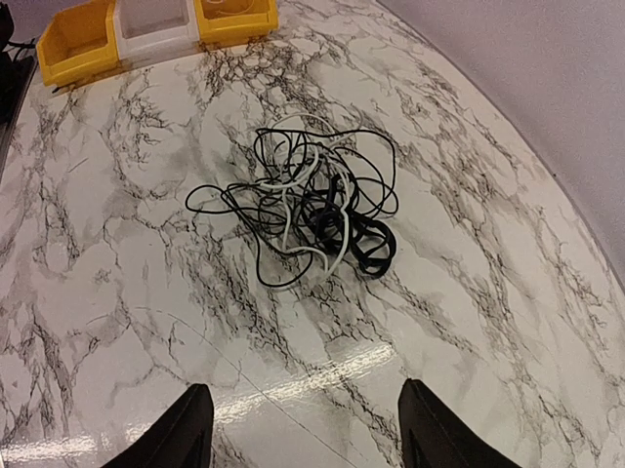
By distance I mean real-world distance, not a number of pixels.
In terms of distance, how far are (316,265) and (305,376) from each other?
94mm

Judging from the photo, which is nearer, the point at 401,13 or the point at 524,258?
the point at 524,258

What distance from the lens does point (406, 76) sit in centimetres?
45.3

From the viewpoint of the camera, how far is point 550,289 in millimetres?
294

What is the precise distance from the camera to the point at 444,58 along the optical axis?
0.51 metres

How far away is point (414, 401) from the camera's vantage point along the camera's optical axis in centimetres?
8.2

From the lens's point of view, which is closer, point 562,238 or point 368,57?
point 562,238

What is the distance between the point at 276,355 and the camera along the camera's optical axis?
0.24 m

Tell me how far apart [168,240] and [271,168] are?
12.4cm

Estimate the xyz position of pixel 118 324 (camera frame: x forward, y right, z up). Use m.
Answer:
(0.239, -0.151, -0.076)

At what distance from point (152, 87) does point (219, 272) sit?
0.941 feet

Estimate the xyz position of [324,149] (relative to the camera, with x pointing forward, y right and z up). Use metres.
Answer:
(0.352, 0.022, 0.087)

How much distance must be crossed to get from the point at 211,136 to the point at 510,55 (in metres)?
0.46

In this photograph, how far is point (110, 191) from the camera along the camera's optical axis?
0.30m

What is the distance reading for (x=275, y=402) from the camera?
22.5 cm

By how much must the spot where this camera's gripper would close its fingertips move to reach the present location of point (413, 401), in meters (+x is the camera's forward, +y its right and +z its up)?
(-0.011, 0.029, 0.004)

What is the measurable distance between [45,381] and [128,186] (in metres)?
0.20

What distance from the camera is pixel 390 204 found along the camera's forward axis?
32.6 centimetres

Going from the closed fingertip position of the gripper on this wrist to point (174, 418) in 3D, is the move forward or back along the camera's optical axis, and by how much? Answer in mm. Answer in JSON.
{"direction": "back", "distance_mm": 23}

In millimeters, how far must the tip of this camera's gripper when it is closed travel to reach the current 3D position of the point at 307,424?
154

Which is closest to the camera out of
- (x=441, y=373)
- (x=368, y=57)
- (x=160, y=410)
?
(x=160, y=410)

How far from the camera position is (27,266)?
25.0cm

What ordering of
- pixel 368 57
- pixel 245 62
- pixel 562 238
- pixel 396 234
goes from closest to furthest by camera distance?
pixel 396 234
pixel 562 238
pixel 245 62
pixel 368 57

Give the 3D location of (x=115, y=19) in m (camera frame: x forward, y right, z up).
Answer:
(0.358, -0.266, 0.298)

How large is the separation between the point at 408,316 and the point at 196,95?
0.35 metres

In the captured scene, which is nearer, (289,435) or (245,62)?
(289,435)

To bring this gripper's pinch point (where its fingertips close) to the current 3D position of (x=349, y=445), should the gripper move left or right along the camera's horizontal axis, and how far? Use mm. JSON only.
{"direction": "right", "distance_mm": 32}
